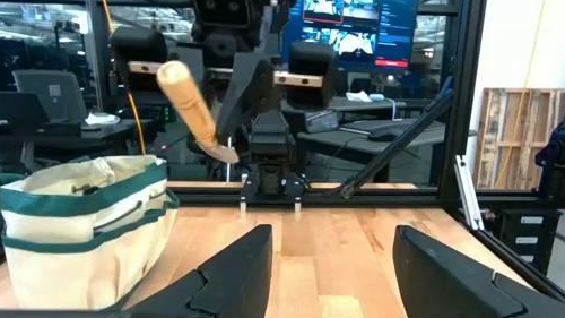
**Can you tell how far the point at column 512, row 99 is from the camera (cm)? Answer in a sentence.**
From where the picture was taken, the point at column 512, row 99 is about 321.3 cm away.

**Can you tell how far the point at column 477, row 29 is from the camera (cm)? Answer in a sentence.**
From where the picture was taken, the point at column 477, row 29 is about 65.7 cm away.

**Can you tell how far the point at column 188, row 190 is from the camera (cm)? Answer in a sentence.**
From where the picture was taken, the point at column 188, row 190 is about 78.4 cm away.

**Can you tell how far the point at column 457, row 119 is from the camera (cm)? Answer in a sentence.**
From where the picture was taken, the point at column 457, row 119 is about 69.1 cm away.

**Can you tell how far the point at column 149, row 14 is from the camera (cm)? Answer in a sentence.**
From where the picture was taken, the point at column 149, row 14 is about 354.8 cm away.

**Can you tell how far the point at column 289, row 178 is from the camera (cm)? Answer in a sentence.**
From where the picture was taken, the point at column 289, row 178 is about 76.5 cm away.

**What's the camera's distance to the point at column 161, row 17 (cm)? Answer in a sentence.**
From the lens, the point at column 161, row 17 is about 356.0 cm away.

